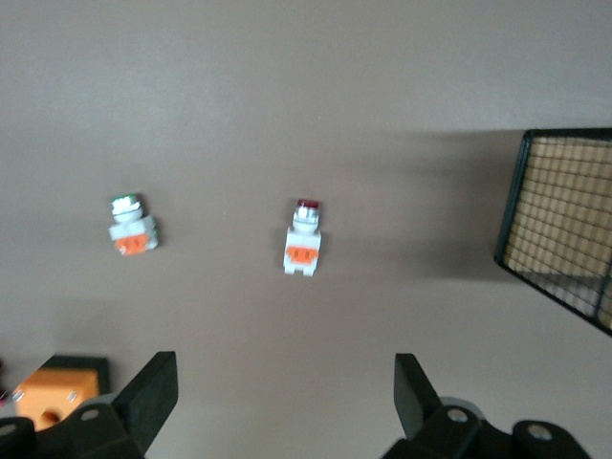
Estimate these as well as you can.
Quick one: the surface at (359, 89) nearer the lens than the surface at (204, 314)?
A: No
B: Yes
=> B
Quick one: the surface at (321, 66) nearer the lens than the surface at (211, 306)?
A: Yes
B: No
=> A
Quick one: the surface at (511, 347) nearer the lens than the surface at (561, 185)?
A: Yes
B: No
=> B
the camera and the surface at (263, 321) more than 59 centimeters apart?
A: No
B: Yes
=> A
